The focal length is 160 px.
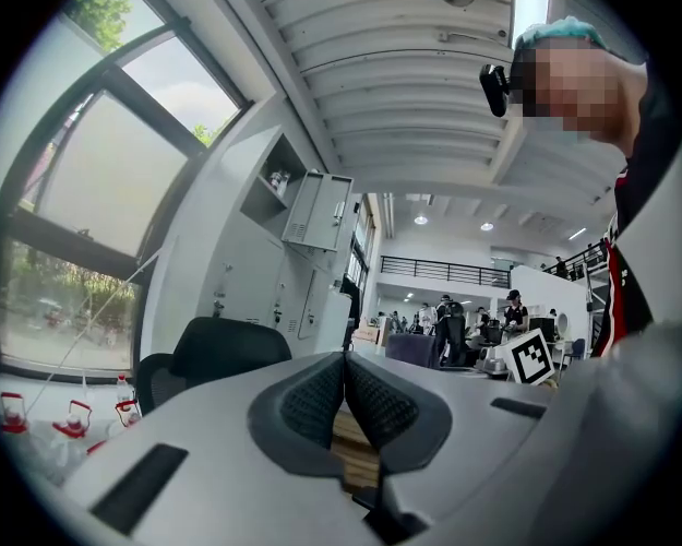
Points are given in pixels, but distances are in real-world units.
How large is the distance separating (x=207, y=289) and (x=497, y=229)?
8.088 m

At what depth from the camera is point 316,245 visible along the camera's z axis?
28.71 inches

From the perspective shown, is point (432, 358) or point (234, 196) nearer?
point (432, 358)

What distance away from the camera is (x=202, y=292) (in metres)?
0.412

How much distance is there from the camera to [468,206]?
490.0 cm

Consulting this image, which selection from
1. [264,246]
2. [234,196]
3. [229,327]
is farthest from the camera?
[264,246]

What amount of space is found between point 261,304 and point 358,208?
2.907m

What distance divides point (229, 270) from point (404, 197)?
21.268ft

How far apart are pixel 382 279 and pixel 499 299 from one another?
492.6 centimetres

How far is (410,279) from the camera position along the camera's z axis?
19.621 feet

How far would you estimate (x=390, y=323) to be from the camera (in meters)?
4.897

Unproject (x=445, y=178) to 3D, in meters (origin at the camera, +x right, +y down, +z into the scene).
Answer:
(1.204, -1.099, 1.563)

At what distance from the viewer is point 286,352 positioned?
1.676ft

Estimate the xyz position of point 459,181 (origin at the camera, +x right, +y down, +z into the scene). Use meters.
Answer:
(1.353, -1.050, 1.499)

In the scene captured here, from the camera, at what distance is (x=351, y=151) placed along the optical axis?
69.46 inches

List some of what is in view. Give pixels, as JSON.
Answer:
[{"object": "ribbed white ceiling", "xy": [410, 70]}]

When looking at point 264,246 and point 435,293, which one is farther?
point 435,293

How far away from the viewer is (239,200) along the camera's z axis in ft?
1.604
